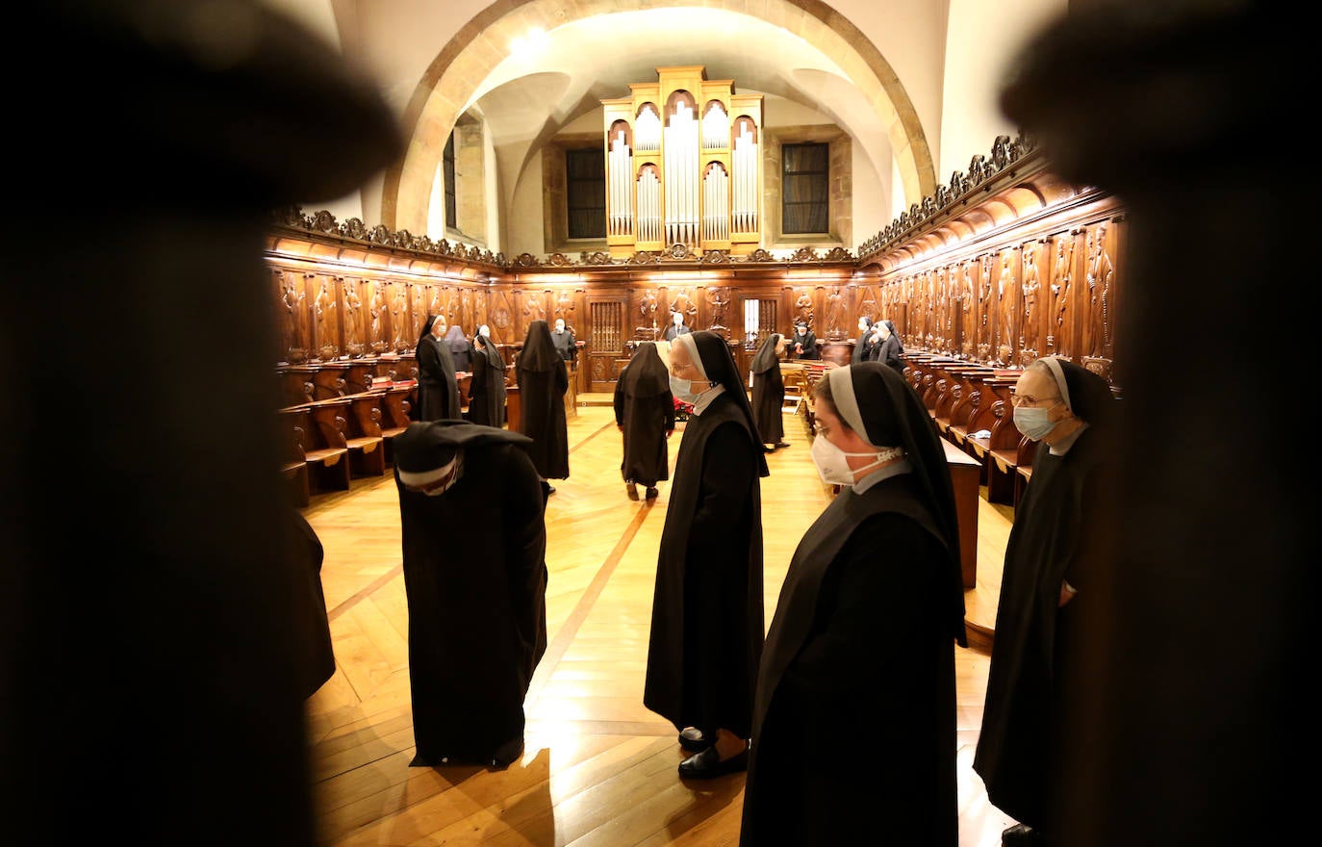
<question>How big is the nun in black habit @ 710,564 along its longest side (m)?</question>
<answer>~1.76 m</answer>
